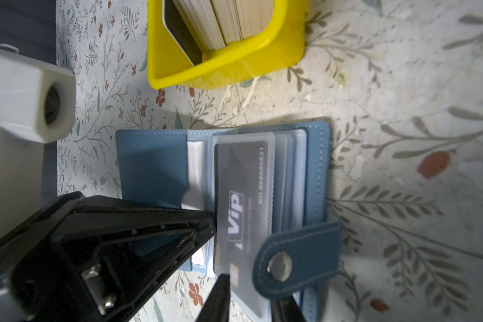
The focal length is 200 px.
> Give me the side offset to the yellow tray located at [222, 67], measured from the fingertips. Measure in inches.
0.6 in left
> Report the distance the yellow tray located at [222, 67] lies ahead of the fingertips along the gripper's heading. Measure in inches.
1.7 in
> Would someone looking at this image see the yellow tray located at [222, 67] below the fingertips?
no
